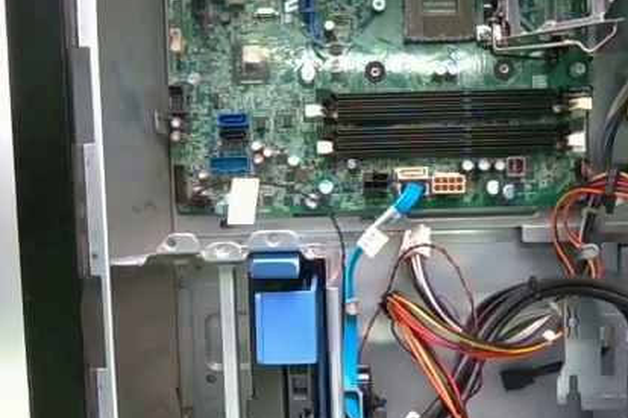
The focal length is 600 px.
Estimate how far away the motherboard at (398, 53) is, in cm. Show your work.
Physical size ≈ 24.3 cm
Endpoints: (169, 53), (587, 53)
Size in pixels = 587 − 169 = 418 px
Distance from the camera = focal length × physical size / size in pixels = 600 × 24.3 / 418 = 34.9 cm
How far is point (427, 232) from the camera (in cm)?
35.7
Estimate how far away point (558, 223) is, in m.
0.353
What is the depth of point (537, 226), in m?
0.358
